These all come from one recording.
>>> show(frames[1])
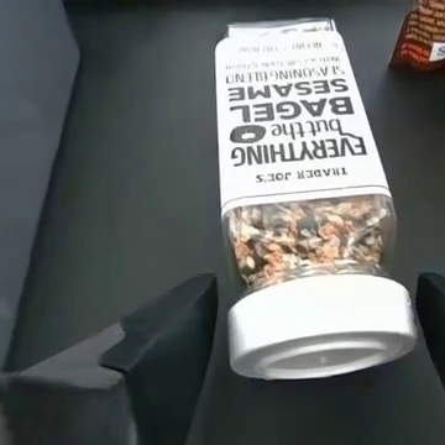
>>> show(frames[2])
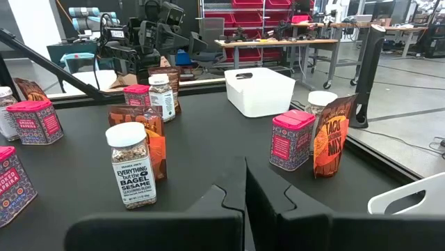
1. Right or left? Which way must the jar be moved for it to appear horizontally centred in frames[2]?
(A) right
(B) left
(A)
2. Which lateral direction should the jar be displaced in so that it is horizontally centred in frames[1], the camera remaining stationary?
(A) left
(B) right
(A)
